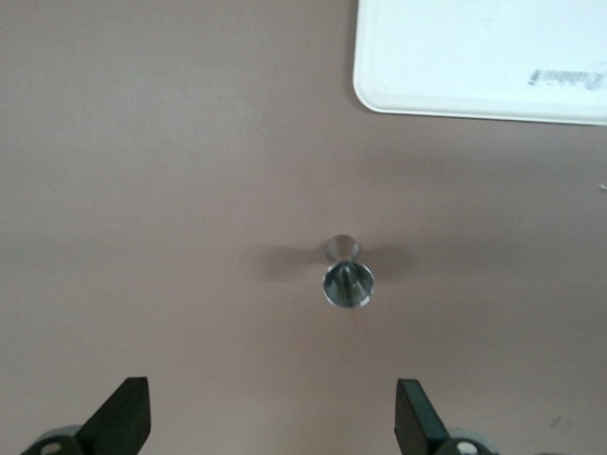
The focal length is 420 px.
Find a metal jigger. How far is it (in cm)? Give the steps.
Location: (350, 281)
Endpoints: (327, 271), (370, 271)
Span in pixels = 370 - 327 = 43 px
True span: about 4.0 cm
Depth = focal length * true span / span in pixels = 420 * 4.0 / 43 = 39.1 cm
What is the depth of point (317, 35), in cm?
44.1
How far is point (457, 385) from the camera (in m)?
0.55
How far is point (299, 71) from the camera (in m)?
0.45
